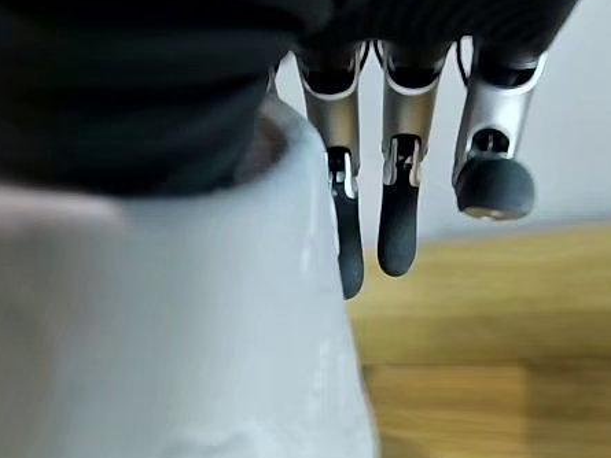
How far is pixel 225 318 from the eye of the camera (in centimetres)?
6.0

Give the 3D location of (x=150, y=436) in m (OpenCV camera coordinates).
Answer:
(-0.021, 0.029, 0.058)

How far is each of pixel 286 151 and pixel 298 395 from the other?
0.045 metres

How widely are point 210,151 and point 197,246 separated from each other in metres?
0.016

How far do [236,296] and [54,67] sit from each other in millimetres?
36

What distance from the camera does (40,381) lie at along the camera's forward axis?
0.052 meters

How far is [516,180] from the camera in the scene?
0.097 m

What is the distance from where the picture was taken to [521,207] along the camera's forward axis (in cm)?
9.7

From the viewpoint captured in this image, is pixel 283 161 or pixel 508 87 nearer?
pixel 283 161

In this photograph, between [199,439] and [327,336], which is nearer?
[199,439]

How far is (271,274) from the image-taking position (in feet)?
0.226

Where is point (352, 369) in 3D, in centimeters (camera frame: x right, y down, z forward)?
(1.2, 3.6, 10.8)

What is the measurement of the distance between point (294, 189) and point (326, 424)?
54mm

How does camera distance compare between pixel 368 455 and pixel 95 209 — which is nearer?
pixel 95 209

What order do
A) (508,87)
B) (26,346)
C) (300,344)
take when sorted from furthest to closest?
(508,87) → (300,344) → (26,346)

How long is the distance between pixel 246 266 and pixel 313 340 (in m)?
0.026

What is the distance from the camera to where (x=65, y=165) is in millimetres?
64

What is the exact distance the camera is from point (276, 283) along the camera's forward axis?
7.0cm

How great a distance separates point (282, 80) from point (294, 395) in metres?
0.209

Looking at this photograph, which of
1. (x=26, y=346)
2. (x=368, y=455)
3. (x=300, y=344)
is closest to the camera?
(x=26, y=346)

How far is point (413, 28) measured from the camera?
0.071 metres

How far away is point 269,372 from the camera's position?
7.1cm

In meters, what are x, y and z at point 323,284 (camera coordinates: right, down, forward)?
(0.004, 0.011, 0.083)
